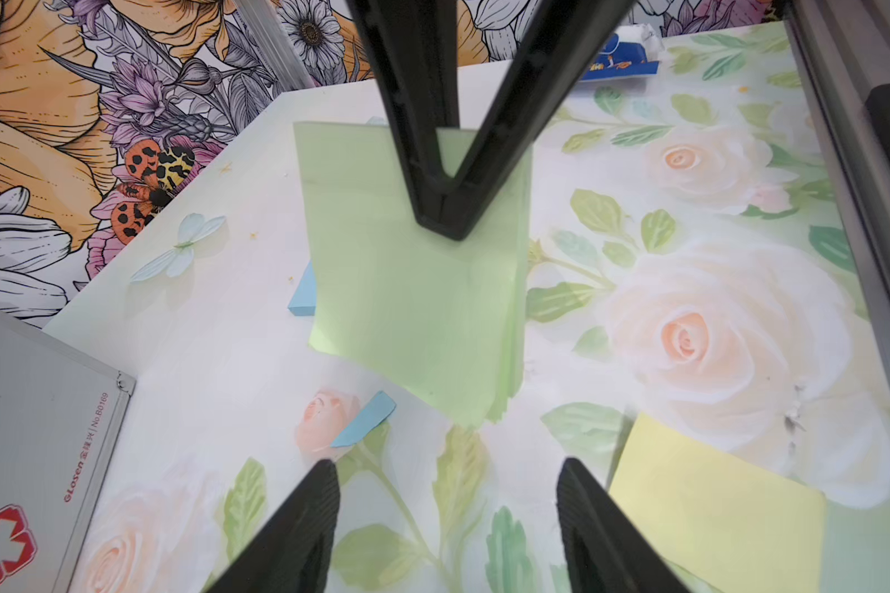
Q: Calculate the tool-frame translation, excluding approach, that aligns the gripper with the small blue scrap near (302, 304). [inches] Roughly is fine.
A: 5in left; 3in down
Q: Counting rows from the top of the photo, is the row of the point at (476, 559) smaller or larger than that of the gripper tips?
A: larger
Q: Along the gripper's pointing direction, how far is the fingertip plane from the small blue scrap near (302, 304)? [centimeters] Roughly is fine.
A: 20cm
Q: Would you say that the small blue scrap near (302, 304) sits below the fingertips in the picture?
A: no
